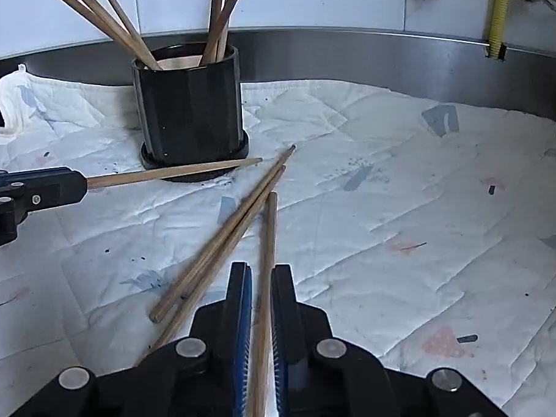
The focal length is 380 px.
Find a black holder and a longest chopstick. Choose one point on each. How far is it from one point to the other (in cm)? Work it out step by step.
Black holder: at (188, 109), depth ~ 32.2 cm
Longest chopstick: at (178, 291), depth ~ 23.7 cm
Offset across the image ~ 13.5 cm
Depth offset = 32.2 - 23.7 = 8.5 cm
Straight-line distance = sqrt(offset across the image**2 + depth offset**2) = sqrt(13.5**2 + 8.5**2) = 16.0 cm
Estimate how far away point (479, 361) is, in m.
0.173
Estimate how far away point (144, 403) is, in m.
0.057
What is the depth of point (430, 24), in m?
0.401
